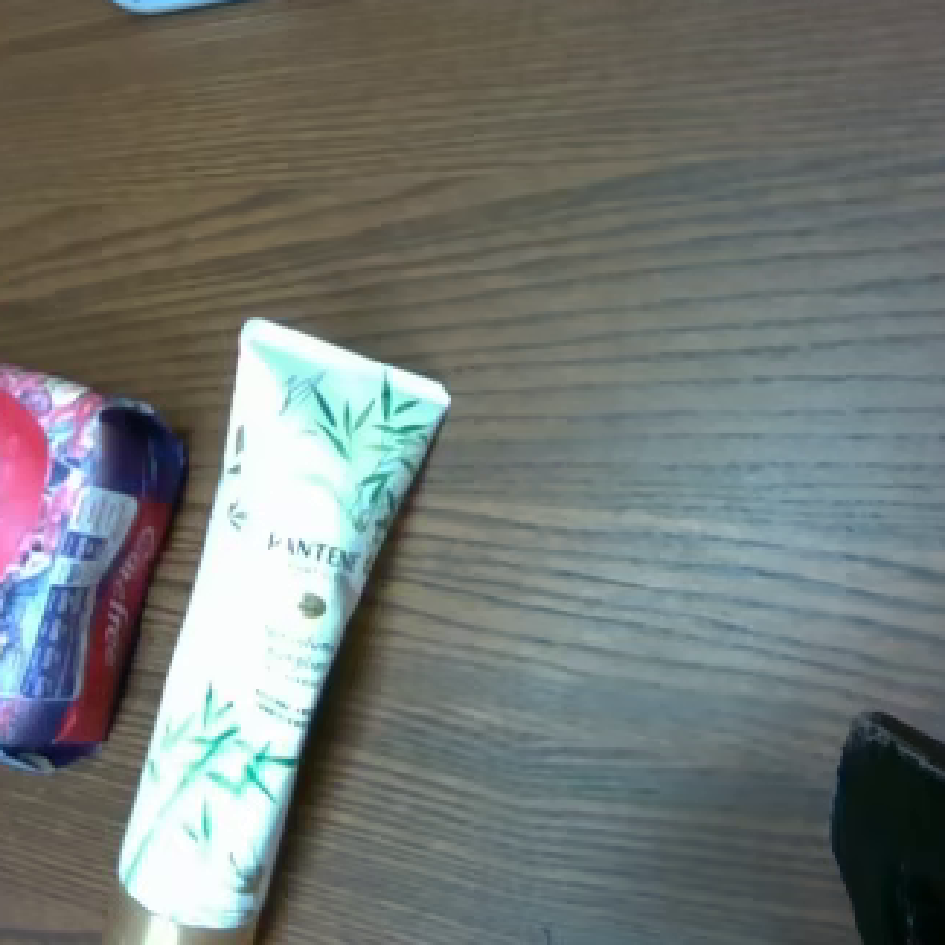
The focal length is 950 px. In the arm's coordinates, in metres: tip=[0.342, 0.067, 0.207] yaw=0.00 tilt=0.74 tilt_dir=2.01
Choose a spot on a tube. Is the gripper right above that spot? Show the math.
Tube: at (332, 425)
Spot straight below the gripper: (626, 678)
Gap right in the image ≈ -0.083 m
Gap up in the image ≈ 0.078 m
Image right, in the arm's axes = (cos(yaw), sin(yaw)) = (cos(0.00), sin(0.00)) = (1.000, 0.000)
Image up, in the arm's axes = (-sin(yaw), cos(yaw)) = (0.000, 1.000)
Move = gap right * image right + gap up * image up = -0.083 * (1.000, 0.000) + 0.078 * (0.000, 1.000) = (-0.083, 0.078) m
Goal = tip + move = (0.342, 0.067) + (-0.083, 0.078) = (0.259, 0.145) m
Distance to move = sqrt((-0.083)^2 + 0.078^2) = 0.114 m
Lined up (within 0.02 m)? 0.114 >= 0.02, so no
